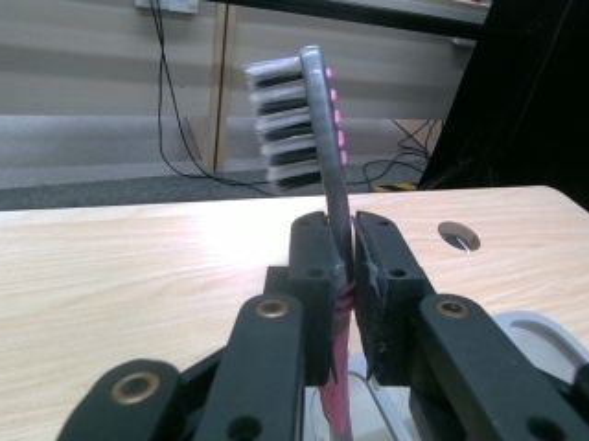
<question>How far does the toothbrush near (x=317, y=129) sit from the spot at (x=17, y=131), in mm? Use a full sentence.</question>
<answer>The toothbrush near (x=317, y=129) lies at a distance from the spot at (x=17, y=131) of about 1872 millimeters.</answer>
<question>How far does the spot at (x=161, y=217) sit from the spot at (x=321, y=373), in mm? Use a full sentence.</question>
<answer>The spot at (x=161, y=217) lies at a distance from the spot at (x=321, y=373) of about 332 millimeters.</answer>
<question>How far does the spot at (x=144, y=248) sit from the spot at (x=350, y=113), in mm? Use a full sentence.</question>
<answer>The spot at (x=144, y=248) lies at a distance from the spot at (x=350, y=113) of about 1450 millimeters.</answer>
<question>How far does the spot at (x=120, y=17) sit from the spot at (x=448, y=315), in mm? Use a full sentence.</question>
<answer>The spot at (x=120, y=17) lies at a distance from the spot at (x=448, y=315) of about 1341 millimeters.</answer>
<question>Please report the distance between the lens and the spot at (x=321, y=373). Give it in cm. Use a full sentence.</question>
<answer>The estimated depth of the spot at (x=321, y=373) from the camera is 8.1 centimeters.</answer>
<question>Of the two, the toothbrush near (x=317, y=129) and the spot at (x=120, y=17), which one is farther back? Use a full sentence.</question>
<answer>In terms of distance to the camera, between the toothbrush near (x=317, y=129) and the spot at (x=120, y=17) the larger belongs to the spot at (x=120, y=17).</answer>
